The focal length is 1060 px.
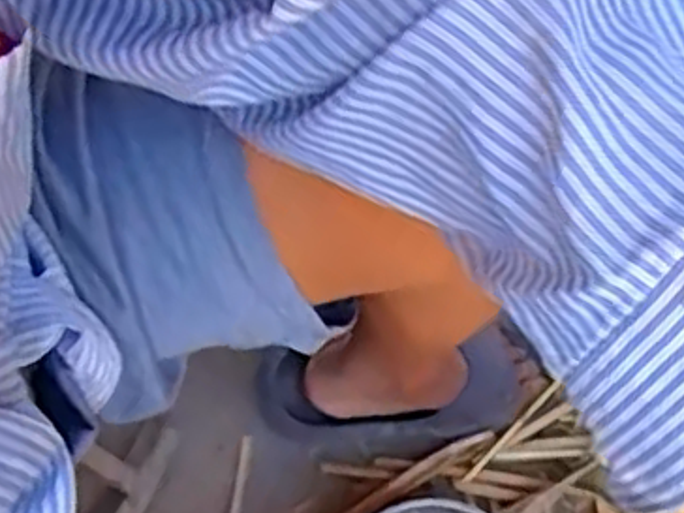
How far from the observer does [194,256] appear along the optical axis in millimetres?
509

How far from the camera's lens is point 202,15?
377 mm

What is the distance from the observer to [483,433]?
0.903 meters

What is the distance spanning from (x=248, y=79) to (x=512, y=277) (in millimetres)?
119

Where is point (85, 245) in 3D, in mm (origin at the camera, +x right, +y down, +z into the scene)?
(-119, -5, 506)

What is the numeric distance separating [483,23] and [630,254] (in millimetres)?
86

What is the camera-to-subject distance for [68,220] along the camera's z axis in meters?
0.502

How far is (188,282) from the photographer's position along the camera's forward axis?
1.705 ft

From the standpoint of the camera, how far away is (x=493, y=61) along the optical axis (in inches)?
13.09

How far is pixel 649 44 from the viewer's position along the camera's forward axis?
1.118ft

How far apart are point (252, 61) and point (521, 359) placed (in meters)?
0.603

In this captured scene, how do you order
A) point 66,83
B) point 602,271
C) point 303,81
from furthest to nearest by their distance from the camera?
point 66,83
point 303,81
point 602,271

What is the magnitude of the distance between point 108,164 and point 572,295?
0.252 metres

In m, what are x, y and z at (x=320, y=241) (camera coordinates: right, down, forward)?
(-0.010, -0.007, 0.497)

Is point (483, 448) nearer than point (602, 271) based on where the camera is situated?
No

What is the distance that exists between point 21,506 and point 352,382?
14.74 inches

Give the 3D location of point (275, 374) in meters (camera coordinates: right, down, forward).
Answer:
(-0.053, 0.094, 0.846)

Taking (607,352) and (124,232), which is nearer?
(607,352)

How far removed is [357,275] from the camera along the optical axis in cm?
51.9

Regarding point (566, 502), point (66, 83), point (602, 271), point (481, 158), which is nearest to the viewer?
point (602, 271)

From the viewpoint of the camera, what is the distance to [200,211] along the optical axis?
0.496m

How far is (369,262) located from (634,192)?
20.7 cm

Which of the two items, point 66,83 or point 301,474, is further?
point 301,474
